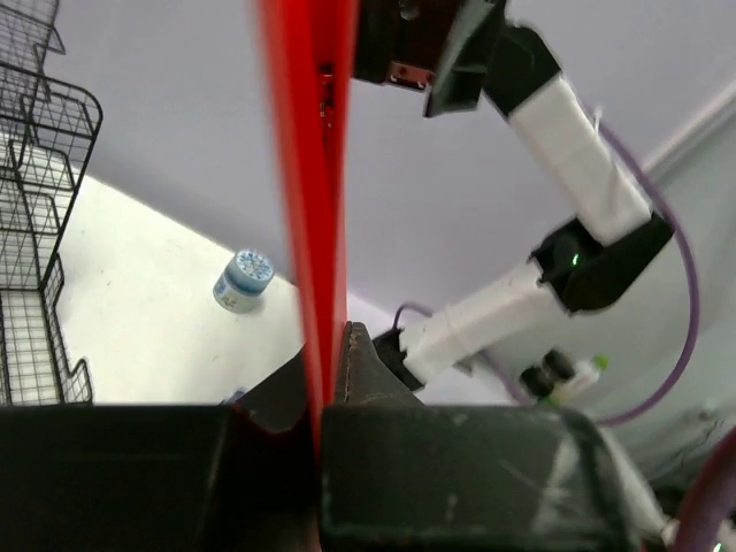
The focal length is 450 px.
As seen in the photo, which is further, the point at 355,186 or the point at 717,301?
the point at 717,301

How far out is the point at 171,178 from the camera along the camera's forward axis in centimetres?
73.5

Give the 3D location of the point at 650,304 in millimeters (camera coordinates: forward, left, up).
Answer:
(956, -622, -51)

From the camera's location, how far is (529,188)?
0.768 metres

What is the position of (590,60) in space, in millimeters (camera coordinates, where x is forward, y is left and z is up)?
(649, -336, 320)

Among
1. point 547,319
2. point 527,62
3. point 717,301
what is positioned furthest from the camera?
point 717,301

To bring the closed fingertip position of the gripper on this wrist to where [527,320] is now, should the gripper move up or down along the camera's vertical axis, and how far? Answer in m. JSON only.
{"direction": "down", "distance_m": 0.029}

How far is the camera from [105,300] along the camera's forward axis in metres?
0.545

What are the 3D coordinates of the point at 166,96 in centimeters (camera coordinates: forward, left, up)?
(66.1, 28.5, 27.2)

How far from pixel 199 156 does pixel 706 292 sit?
1013 millimetres

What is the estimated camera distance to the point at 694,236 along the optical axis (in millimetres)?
834

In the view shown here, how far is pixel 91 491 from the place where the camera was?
30 millimetres

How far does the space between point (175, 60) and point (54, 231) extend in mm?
288

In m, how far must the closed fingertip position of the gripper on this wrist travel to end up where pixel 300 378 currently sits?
0.057

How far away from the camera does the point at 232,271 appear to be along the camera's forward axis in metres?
0.641

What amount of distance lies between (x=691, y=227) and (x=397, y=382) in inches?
37.58

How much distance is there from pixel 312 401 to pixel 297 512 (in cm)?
2.0

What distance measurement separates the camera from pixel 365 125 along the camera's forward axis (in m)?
0.699

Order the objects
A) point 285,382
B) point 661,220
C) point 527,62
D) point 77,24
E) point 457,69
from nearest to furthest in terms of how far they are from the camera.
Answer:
1. point 285,382
2. point 457,69
3. point 527,62
4. point 661,220
5. point 77,24

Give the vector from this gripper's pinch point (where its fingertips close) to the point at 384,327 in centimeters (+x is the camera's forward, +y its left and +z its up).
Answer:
(73.4, -5.5, -7.5)

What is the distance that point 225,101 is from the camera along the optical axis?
669 millimetres

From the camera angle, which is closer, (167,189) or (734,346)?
(167,189)

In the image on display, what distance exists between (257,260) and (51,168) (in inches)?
12.51

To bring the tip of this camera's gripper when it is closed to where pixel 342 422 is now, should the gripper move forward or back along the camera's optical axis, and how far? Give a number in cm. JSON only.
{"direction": "back", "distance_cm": 11.3}

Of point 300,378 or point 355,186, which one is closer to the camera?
point 300,378

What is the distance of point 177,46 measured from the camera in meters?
0.624

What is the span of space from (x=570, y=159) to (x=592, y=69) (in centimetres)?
34.8
